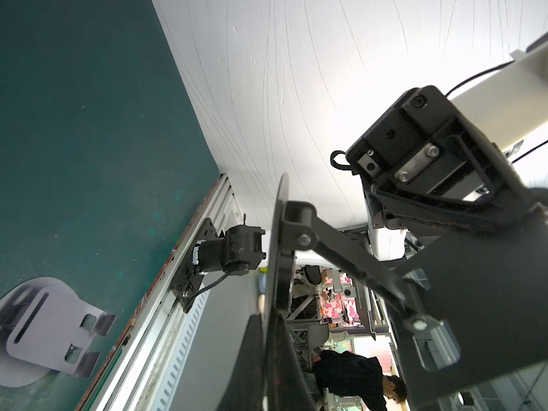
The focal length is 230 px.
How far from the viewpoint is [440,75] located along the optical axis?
21.93 inches

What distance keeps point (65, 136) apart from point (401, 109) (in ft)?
1.165

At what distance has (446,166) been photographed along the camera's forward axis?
0.531 ft

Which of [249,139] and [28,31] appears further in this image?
[249,139]

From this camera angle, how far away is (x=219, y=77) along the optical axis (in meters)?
0.593

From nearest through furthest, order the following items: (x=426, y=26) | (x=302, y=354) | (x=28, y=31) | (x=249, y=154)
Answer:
(x=28, y=31), (x=426, y=26), (x=249, y=154), (x=302, y=354)

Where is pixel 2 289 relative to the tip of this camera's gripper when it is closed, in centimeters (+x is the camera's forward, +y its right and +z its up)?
(10.1, -23.6, -2.2)

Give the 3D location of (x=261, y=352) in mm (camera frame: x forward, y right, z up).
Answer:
(75, -4, -44)

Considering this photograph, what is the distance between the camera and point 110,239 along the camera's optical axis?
1.002ft

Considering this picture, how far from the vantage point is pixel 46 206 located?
23.7 cm

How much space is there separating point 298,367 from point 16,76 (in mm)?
356

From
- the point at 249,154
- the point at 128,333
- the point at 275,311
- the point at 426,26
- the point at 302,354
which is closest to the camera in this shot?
the point at 275,311

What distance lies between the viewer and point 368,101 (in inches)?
23.61

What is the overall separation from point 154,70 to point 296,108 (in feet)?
1.137

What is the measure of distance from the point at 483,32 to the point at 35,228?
849 millimetres

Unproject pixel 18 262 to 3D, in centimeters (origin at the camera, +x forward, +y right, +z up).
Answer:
(20.9, -23.9, -5.0)

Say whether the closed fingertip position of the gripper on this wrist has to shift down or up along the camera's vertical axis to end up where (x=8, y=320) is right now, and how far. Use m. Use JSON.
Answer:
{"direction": "down", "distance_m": 0.046}

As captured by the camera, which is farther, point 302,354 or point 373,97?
point 302,354

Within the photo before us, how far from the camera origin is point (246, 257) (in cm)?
45.8

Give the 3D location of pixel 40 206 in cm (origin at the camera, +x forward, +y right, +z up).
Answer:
(23.2, -24.3, -0.1)

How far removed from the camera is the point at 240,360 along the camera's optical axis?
74 millimetres

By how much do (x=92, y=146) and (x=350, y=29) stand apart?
1.849ft

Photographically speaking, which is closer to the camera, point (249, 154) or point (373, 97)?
point (373, 97)

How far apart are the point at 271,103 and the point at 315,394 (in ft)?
9.405

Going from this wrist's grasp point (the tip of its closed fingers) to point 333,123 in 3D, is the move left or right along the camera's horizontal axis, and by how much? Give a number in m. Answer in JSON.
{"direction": "right", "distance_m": 0.164}

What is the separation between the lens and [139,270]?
345 mm

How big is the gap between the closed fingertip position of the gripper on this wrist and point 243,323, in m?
0.653
